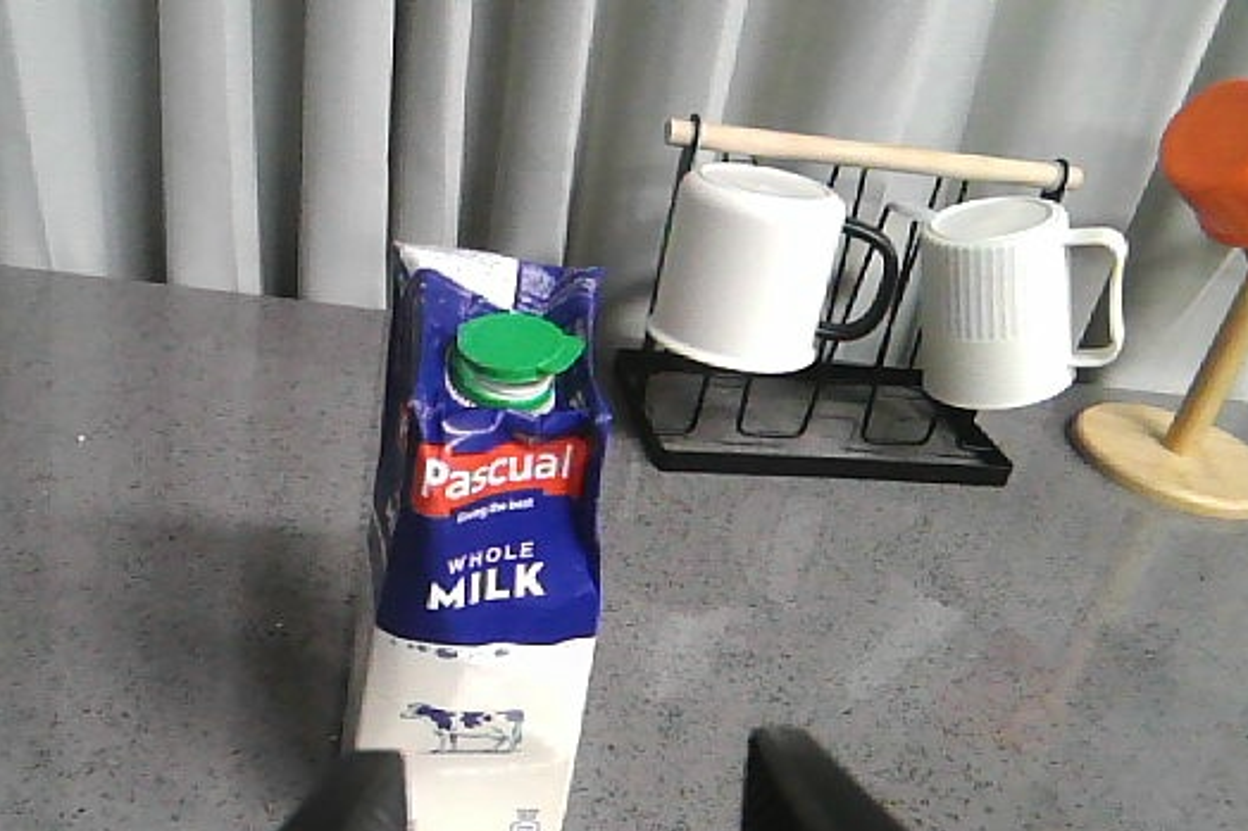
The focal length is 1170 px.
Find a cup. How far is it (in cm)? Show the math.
Pixel: (753, 239)
Endpoints: (756, 373), (801, 178)
Size in the image = sqrt((801 - 756)^2 + (373 - 178)^2) = 200 px
Physical size: about 10.5 cm
Distance from the camera = focal length * physical size / size in the image = 1170 * 10.5 / 200 = 61.4 cm
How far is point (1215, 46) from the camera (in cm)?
75.3
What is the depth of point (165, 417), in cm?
62.2
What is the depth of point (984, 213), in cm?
65.2
